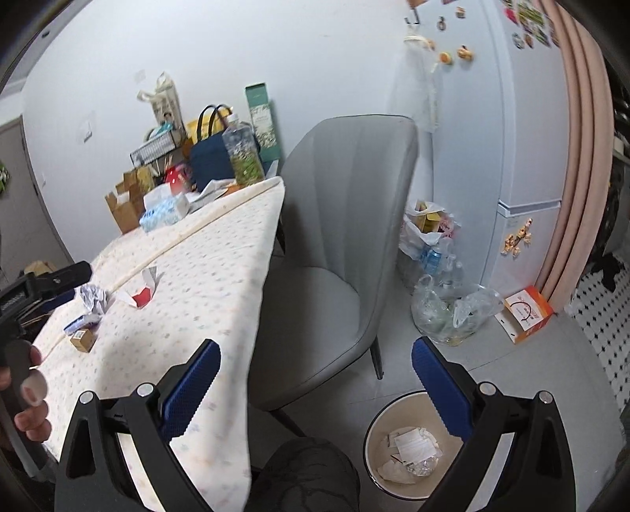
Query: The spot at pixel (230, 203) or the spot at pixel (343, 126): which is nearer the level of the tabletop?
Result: spot at pixel (230, 203)
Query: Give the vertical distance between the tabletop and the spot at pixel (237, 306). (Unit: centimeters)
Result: 0.0
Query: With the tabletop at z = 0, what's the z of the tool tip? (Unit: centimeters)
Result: 8.0
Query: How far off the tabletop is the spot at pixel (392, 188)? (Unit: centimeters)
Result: 4.0
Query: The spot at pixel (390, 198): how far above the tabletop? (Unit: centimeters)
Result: 2.6
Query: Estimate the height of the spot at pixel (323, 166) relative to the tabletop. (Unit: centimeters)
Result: 1.9
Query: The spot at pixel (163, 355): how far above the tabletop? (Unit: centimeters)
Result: 0.0
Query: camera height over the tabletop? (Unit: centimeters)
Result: 18.8
